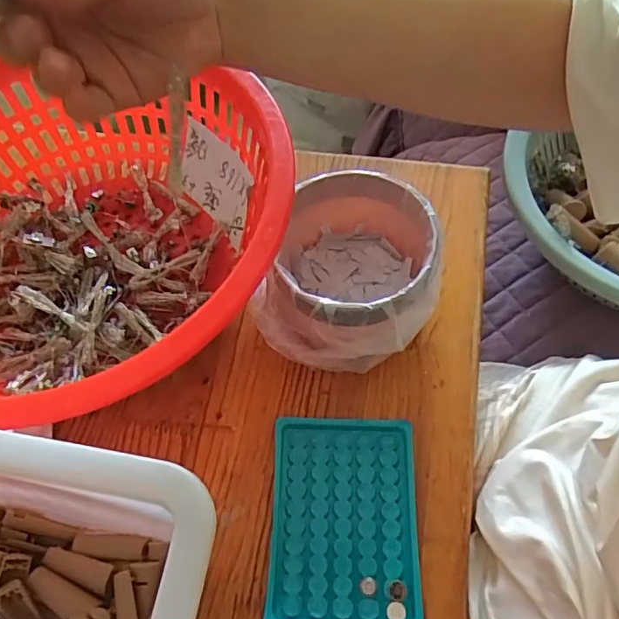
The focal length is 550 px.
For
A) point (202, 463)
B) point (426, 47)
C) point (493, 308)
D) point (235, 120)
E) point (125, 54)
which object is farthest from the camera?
point (493, 308)

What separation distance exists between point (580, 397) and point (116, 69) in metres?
0.364

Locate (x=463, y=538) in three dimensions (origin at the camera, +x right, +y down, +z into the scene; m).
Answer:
(0.099, 0.147, 0.359)

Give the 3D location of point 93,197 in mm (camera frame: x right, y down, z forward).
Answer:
(-194, -101, 486)

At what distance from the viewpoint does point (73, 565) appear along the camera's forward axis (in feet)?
1.091

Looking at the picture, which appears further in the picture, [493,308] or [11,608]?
[493,308]

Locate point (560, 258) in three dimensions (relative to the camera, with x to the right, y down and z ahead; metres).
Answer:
(0.196, -0.040, 0.441)

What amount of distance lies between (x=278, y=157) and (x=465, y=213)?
191mm

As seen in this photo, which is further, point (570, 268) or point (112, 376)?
point (570, 268)

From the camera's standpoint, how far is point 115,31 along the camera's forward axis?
0.250 meters

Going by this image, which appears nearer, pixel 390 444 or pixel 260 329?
pixel 390 444

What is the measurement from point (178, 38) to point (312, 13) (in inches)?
2.76

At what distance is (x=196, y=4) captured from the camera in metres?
0.248

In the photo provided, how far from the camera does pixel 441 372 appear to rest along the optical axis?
41.0 cm

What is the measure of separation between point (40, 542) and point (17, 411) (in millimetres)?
110

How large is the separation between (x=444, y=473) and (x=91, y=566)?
0.234m

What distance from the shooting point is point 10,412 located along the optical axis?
289 millimetres

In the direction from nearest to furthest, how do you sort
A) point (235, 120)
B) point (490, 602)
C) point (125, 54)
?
point (125, 54), point (490, 602), point (235, 120)

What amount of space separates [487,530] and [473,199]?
0.271m

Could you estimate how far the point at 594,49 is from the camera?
27.0cm

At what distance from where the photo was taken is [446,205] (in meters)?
0.481

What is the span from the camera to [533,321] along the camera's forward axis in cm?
53.6

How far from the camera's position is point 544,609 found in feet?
1.069
